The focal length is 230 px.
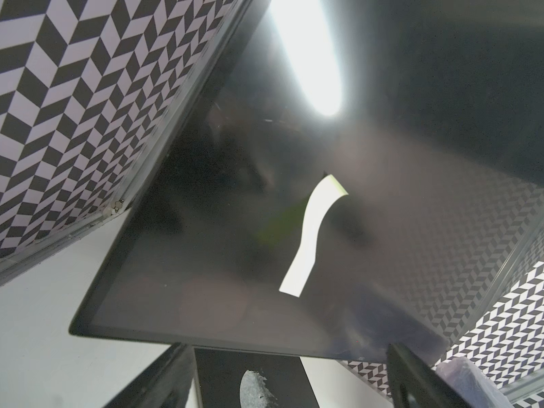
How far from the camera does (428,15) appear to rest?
0.409ft

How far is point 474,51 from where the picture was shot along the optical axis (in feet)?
0.483

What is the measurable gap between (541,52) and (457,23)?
98 millimetres

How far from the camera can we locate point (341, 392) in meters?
0.531

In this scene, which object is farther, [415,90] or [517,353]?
[517,353]

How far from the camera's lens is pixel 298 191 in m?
0.140

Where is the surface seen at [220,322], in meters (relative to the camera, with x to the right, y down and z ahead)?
(-0.037, 0.082, 0.163)

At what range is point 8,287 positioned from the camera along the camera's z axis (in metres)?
0.258

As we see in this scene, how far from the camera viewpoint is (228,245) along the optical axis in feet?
0.445

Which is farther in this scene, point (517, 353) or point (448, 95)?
point (517, 353)

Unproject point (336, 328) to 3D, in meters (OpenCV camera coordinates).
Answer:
(0.067, 0.122, 0.234)

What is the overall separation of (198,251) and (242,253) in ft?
0.089

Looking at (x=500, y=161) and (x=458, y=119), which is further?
(x=500, y=161)

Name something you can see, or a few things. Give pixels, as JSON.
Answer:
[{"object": "note", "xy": [312, 233]}]

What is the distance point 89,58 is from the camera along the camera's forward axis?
20.1cm

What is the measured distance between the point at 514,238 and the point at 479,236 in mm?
113

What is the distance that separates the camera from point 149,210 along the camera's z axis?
0.356 ft

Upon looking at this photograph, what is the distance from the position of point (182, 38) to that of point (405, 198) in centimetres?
31.6
